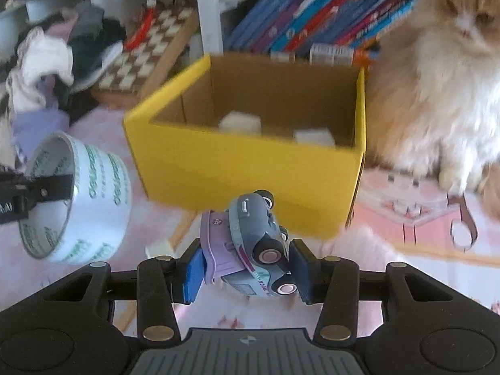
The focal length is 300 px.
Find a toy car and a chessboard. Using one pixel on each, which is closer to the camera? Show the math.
Toy car: pixel (244, 241), depth ≈ 12.0 cm
Chessboard: pixel (140, 70), depth ≈ 54.9 cm
Comparison: 12.0 < 54.9
Answer: toy car
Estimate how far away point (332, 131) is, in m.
0.440
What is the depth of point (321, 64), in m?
0.388
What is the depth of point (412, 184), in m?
0.361
